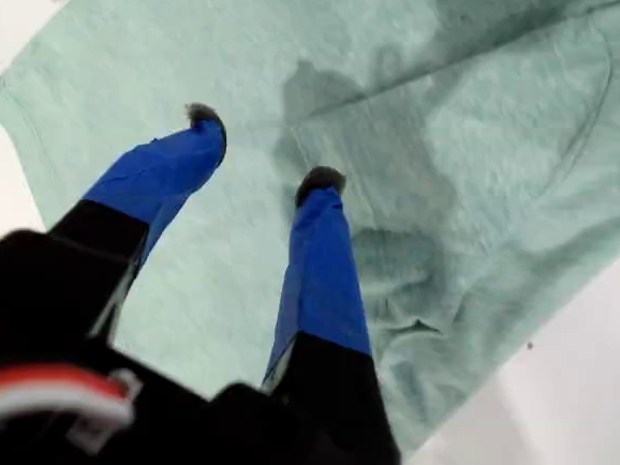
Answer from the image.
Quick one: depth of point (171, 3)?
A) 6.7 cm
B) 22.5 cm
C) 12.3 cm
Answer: B
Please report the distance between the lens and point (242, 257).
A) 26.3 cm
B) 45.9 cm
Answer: A
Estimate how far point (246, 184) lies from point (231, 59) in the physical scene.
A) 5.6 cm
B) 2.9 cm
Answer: A
